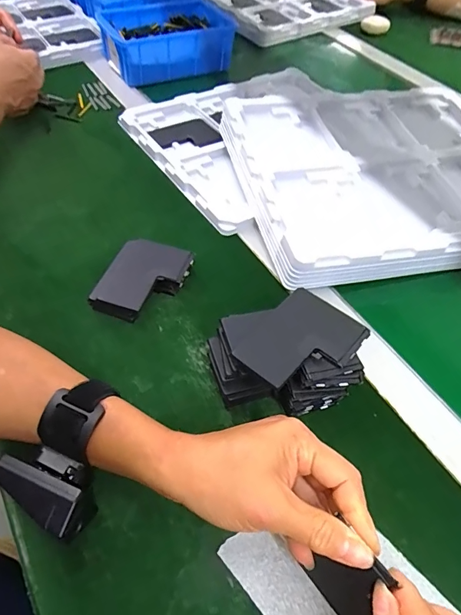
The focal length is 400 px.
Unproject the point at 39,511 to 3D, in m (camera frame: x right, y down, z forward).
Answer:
(-0.118, 0.126, 0.223)

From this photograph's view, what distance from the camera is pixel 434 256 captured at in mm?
422

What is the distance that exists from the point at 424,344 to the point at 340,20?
67.4cm

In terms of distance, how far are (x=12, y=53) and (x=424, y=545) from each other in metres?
0.65

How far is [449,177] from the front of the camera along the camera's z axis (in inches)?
19.51

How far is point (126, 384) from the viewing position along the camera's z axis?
1.069 feet

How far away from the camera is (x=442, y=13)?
86.8 cm

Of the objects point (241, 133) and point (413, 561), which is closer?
point (413, 561)

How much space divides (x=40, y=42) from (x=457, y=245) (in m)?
0.71

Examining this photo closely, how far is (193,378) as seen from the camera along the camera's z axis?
13.33 inches

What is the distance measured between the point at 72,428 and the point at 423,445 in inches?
10.55

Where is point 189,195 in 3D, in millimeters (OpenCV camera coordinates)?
(-51, -129, 486)

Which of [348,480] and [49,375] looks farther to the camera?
[49,375]

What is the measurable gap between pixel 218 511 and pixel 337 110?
20.19 inches

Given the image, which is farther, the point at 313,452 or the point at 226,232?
the point at 226,232

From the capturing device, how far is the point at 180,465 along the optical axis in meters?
0.22

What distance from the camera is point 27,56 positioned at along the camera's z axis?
19.41 inches

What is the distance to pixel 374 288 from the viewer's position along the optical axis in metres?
0.43

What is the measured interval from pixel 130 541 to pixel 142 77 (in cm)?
64.1

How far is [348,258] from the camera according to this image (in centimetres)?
38.8

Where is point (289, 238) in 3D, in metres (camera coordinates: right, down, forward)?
(0.054, -0.064, 0.401)

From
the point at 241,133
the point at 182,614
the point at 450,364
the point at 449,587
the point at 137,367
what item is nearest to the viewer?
the point at 182,614

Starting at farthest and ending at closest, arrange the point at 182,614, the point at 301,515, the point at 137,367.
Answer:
the point at 137,367, the point at 182,614, the point at 301,515
